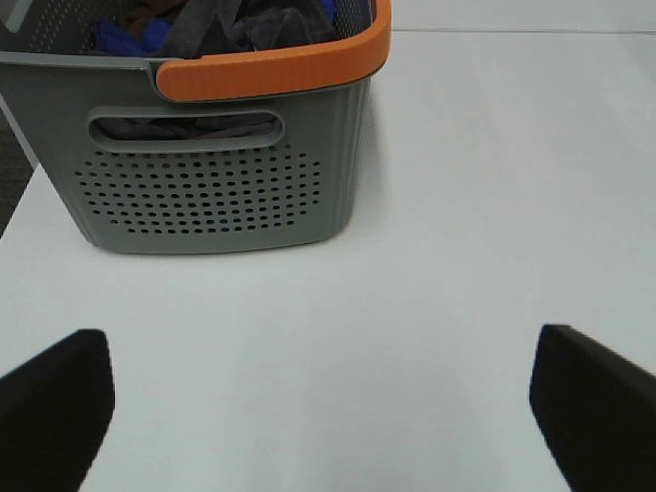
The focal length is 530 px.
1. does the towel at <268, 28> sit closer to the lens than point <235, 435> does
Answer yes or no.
no
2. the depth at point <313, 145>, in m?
0.359 m
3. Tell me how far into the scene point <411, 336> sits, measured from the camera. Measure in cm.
40.4 cm
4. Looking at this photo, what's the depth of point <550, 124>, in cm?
57.0 cm
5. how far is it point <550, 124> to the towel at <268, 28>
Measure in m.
0.311 m
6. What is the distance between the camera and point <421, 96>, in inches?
23.5 in
